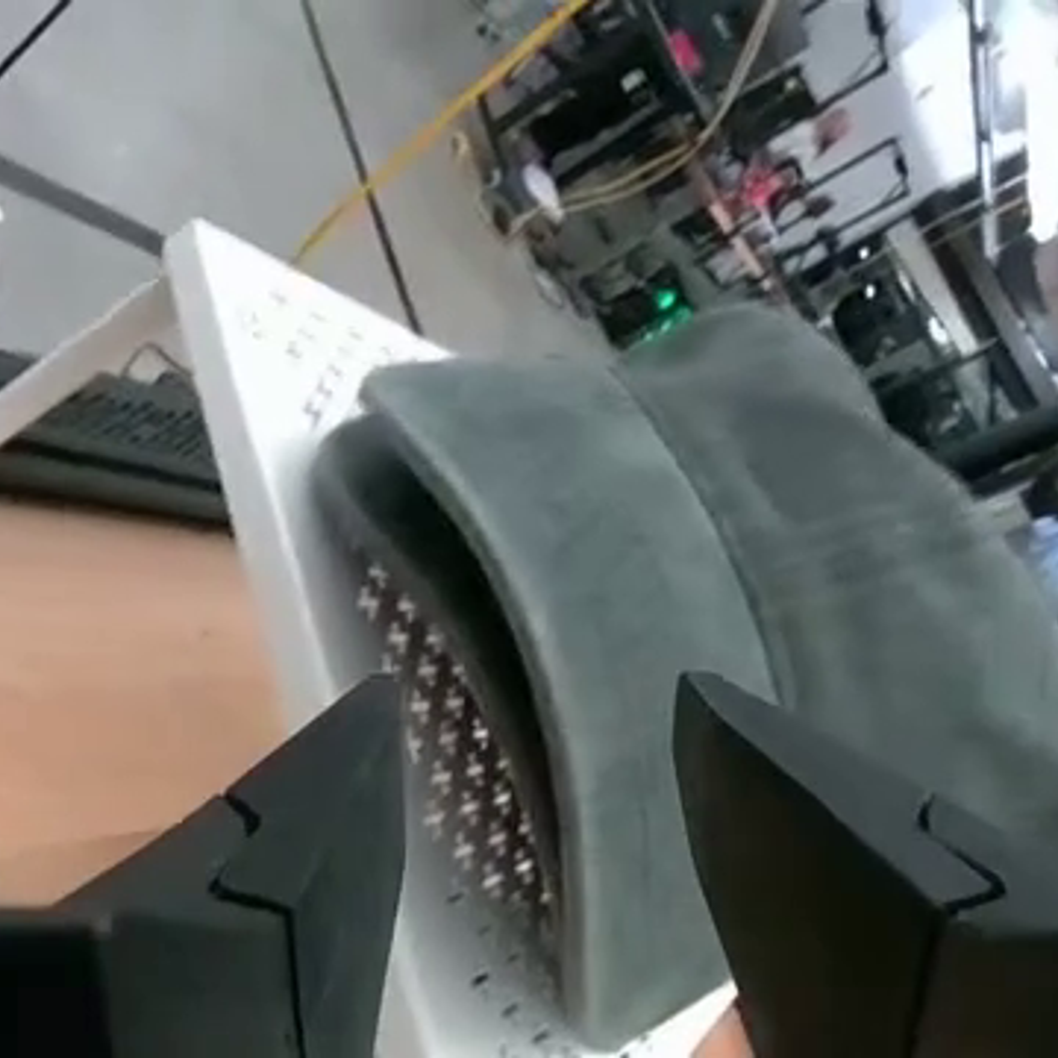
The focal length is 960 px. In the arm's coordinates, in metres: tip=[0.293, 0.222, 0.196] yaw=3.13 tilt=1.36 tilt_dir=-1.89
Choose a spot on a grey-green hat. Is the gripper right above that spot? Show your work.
Grey-green hat: at (824, 559)
Going straight down, the gripper lands: left of the image
Offset right in the image ~ 0.075 m
Offset up in the image ~ 0.075 m
Image right, in the arm's axes = (cos(yaw), sin(yaw)) = (cos(3.13), sin(3.13)) = (-1.000, 0.012)
Image up, in the arm's axes = (-sin(yaw), cos(yaw)) = (-0.012, -1.000)
Move = offset right * image right + offset up * image up = 0.075 * (-1.000, 0.012) + 0.075 * (-0.012, -1.000) = (-0.076, -0.074) m
Target = tip + move = (0.293, 0.222) + (-0.076, -0.074) = (0.217, 0.148) m
Distance to move = sqrt((-0.076)**2 + (-0.074)**2) = 0.106 m
Lined up (within 0.02 m)? 0.106 >= 0.02, so no
